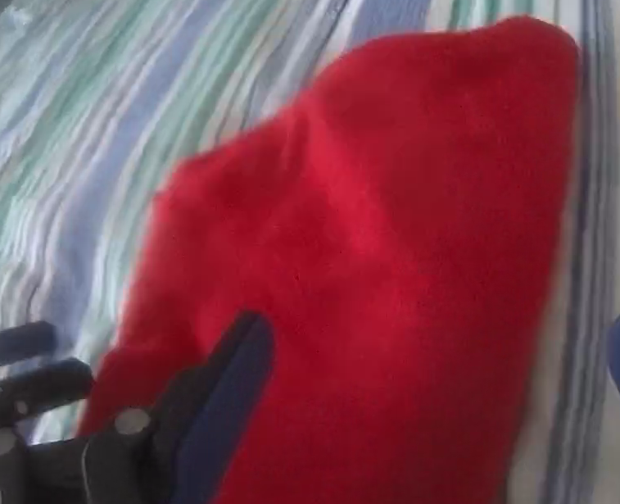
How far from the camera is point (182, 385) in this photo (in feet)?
0.311

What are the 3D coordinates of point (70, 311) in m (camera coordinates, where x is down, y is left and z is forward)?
(0.041, 0.155, 0.295)

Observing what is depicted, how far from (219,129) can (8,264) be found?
0.227 m

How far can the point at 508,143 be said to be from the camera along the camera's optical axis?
17.2 centimetres

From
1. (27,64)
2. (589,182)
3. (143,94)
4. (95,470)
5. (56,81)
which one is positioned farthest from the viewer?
(27,64)

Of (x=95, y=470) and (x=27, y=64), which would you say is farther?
(x=27, y=64)

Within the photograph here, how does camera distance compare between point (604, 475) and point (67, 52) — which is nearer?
point (604, 475)

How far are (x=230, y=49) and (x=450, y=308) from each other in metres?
0.267

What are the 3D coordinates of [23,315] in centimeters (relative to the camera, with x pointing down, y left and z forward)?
(5.2, 21.3, 32.5)

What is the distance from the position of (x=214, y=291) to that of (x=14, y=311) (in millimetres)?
231

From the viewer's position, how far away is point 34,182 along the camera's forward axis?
0.408 m

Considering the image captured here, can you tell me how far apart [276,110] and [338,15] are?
8.2cm

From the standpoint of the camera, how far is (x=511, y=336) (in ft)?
0.491

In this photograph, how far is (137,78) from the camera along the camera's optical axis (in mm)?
398

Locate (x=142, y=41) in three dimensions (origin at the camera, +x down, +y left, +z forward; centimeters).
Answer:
(-19.1, 17.1, 43.9)

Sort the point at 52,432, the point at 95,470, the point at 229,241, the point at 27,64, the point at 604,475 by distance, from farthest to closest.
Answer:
the point at 27,64
the point at 52,432
the point at 229,241
the point at 604,475
the point at 95,470

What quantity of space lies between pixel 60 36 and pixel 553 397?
0.730 meters

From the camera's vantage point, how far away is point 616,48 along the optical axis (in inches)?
7.21

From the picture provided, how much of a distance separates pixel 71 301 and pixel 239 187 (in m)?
0.158

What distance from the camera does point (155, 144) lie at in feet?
1.070

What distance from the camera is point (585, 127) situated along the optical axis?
18.0 centimetres

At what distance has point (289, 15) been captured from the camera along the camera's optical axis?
32.9 cm

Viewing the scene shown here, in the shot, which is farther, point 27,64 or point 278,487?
point 27,64
